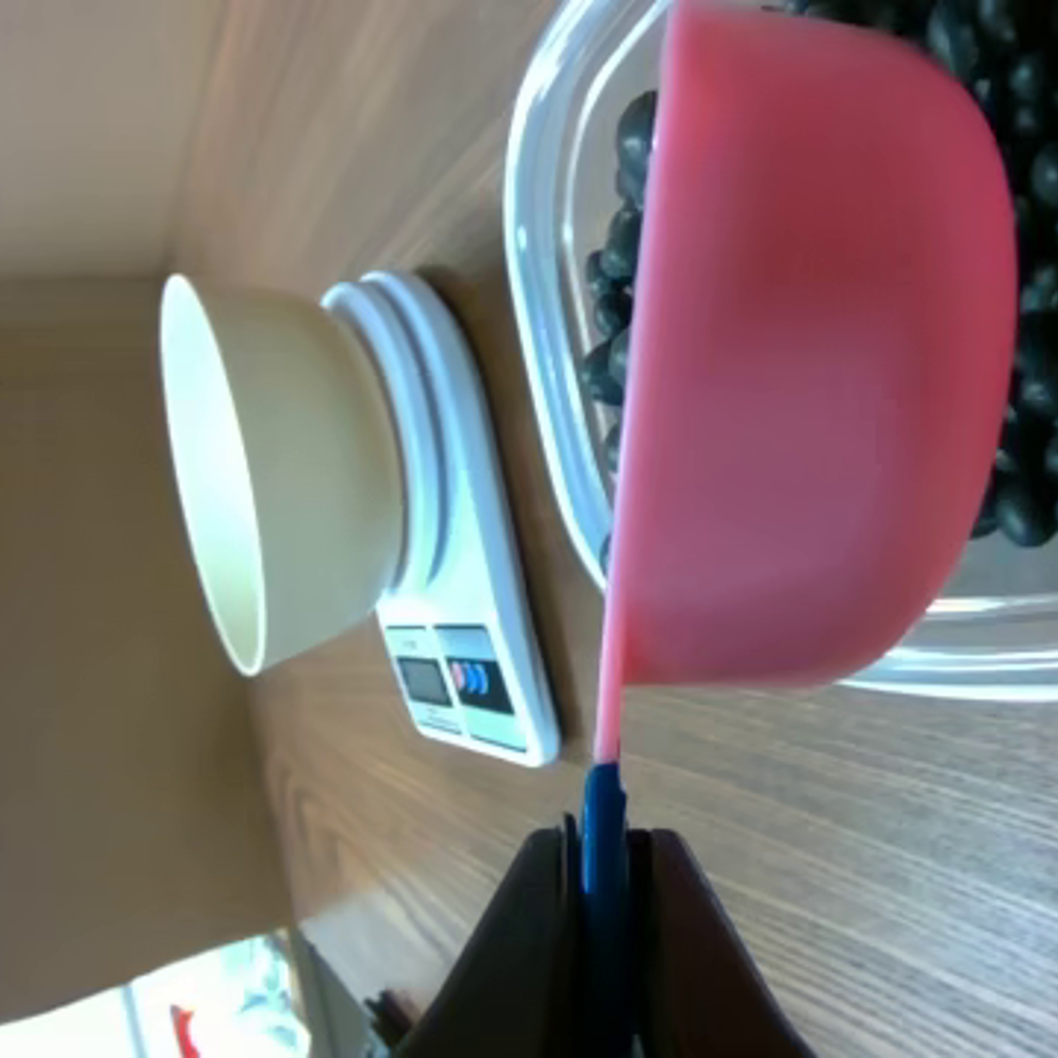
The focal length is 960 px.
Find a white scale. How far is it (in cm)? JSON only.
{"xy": [454, 606], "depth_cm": 40.3}
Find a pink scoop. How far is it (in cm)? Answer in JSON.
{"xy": [827, 310], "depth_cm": 8.5}
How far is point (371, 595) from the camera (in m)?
0.390
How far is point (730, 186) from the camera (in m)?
0.083
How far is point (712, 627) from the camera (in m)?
0.094
